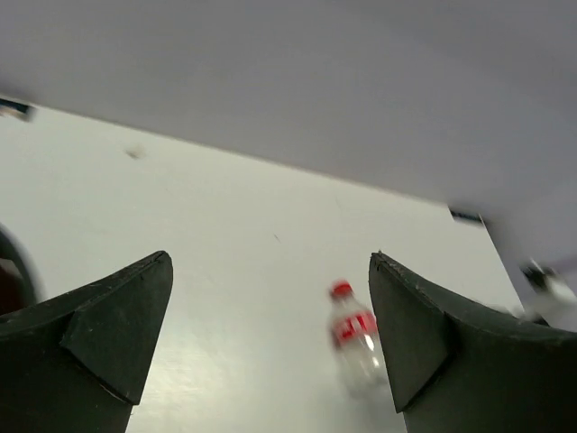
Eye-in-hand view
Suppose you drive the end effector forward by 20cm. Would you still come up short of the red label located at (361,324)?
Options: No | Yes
No

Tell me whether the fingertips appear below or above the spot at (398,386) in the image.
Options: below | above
above

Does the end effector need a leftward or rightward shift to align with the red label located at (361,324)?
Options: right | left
right

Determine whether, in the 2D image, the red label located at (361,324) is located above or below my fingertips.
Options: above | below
below

